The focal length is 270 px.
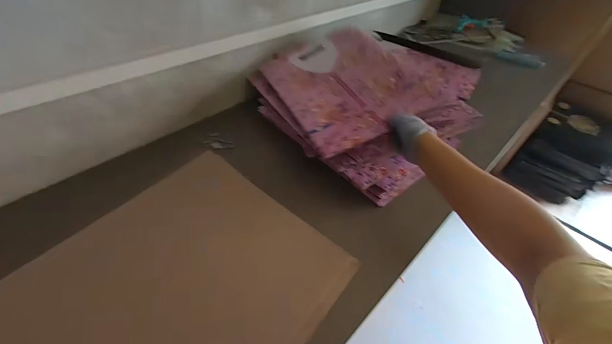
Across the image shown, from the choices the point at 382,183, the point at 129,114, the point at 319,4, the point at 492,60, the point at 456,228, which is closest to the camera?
the point at 456,228

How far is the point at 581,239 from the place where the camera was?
1322mm

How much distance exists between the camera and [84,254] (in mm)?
461

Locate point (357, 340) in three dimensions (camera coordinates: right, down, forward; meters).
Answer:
(0.108, 0.352, 0.559)

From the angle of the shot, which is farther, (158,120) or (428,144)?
(158,120)

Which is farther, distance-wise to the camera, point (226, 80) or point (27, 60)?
point (226, 80)

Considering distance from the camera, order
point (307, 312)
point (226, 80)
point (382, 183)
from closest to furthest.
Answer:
point (307, 312) → point (382, 183) → point (226, 80)

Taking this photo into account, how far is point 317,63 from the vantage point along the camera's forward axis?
678mm

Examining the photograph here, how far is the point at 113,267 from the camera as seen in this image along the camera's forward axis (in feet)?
1.621

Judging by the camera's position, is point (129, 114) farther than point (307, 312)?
Yes

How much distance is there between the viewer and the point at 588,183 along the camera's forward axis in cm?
129.7

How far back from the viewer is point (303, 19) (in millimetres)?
787

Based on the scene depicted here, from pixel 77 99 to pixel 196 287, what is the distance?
431 mm

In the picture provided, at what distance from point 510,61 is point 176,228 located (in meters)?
1.248

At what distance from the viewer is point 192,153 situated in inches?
25.26

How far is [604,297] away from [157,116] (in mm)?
725

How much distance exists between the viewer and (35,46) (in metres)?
0.441

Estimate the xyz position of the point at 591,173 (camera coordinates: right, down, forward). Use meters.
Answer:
(1.330, 0.008, 1.249)

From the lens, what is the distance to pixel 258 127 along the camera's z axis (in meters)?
0.692

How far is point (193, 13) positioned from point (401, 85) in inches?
18.65

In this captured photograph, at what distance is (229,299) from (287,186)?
292mm

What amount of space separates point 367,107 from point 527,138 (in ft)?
4.100

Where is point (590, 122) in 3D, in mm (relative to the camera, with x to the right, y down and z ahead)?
(1391, -243, 1315)
